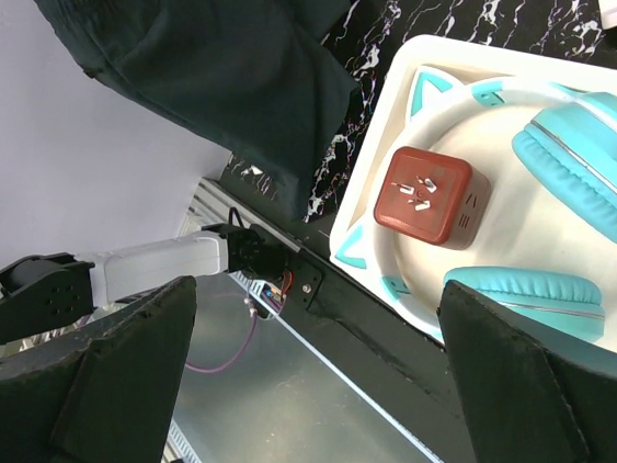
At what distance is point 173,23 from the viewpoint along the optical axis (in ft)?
1.719

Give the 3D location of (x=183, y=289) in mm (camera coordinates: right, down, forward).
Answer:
(-40, 18, 139)

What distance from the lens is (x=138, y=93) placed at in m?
0.498

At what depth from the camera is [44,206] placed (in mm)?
756

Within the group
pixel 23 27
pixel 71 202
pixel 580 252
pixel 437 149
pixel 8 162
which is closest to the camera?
pixel 580 252

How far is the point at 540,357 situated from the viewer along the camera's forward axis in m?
0.079

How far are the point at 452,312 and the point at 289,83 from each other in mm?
602

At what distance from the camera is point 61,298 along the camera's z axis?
45.1cm

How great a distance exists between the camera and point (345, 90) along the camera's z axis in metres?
0.712

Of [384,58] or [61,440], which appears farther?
[384,58]

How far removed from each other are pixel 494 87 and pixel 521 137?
5.7cm

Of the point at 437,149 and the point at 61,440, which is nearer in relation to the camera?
the point at 61,440

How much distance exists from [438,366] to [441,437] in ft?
0.283

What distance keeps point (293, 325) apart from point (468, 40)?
1.675ft

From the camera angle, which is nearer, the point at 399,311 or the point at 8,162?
the point at 399,311

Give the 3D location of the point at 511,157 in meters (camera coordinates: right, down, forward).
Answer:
(0.142, -0.052, 0.295)

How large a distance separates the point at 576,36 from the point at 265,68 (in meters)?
0.407

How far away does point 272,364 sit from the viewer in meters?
0.740

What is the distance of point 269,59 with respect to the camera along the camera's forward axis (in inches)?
25.01

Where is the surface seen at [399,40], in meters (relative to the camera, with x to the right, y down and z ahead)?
(0.143, -0.301, 0.667)

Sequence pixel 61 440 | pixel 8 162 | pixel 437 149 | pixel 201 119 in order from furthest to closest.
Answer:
pixel 8 162 > pixel 201 119 > pixel 437 149 > pixel 61 440

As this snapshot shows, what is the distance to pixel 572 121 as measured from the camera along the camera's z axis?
0.704 feet

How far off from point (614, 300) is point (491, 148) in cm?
12.5
